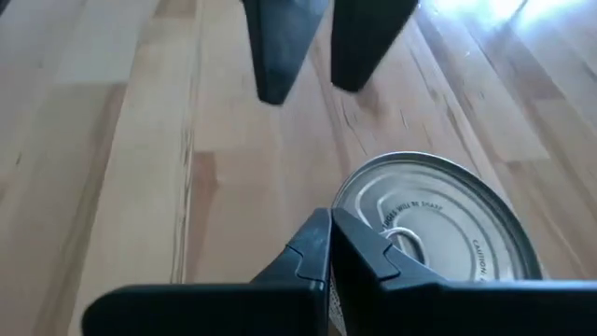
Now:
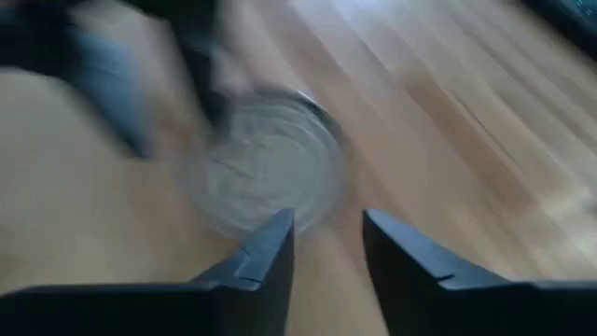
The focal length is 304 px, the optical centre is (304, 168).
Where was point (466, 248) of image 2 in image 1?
out of view
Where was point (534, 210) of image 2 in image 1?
out of view
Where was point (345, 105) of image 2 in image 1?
[569, 134]
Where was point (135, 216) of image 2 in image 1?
[338, 186]
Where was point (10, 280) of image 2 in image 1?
[227, 209]
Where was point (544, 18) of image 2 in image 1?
out of view
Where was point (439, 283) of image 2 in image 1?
on the gripper
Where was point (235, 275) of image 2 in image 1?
on the gripper
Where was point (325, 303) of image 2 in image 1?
out of view
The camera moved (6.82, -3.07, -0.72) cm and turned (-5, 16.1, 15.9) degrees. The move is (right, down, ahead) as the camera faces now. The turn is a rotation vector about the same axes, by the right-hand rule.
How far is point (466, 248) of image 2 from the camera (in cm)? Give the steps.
Same point in image 1: out of view, so can't triangulate
Depth by eye ≈ 20.3 cm
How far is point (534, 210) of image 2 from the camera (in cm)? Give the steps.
Same point in image 1: out of view, so can't triangulate
Depth by eye ≈ 23.0 cm
